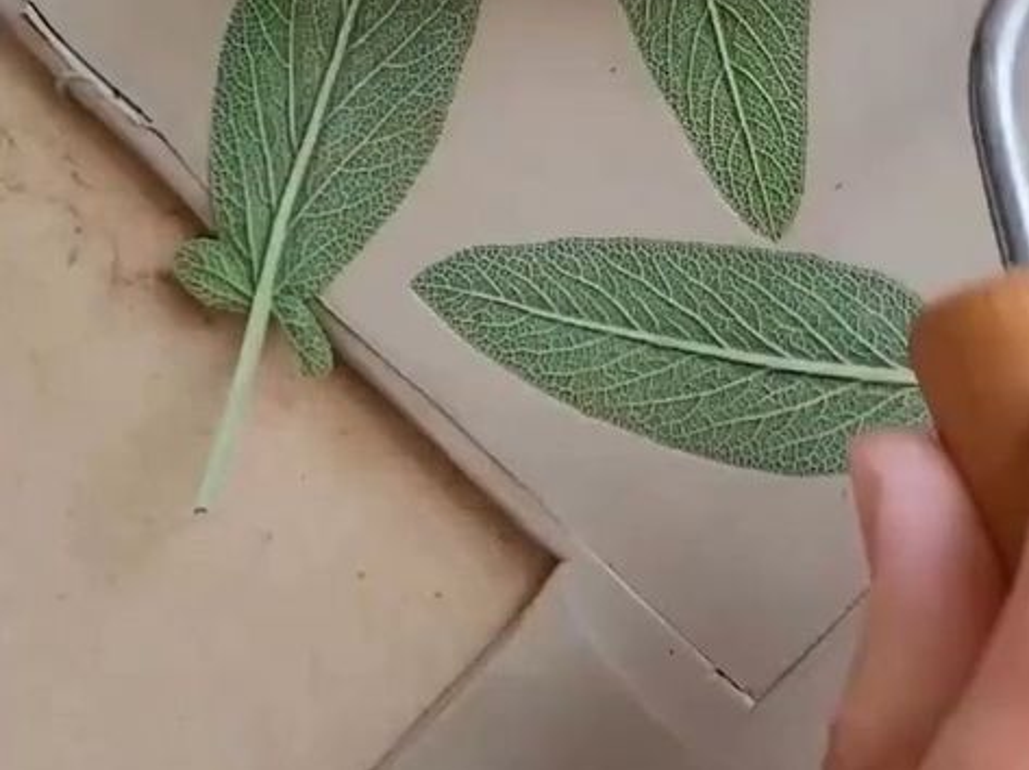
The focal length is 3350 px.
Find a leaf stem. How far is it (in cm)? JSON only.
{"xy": [236, 394], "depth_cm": 33.7}
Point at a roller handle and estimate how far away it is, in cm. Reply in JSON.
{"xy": [1021, 375], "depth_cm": 28.4}
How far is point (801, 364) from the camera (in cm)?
33.6
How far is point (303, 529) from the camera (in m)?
0.335
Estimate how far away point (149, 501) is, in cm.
33.5
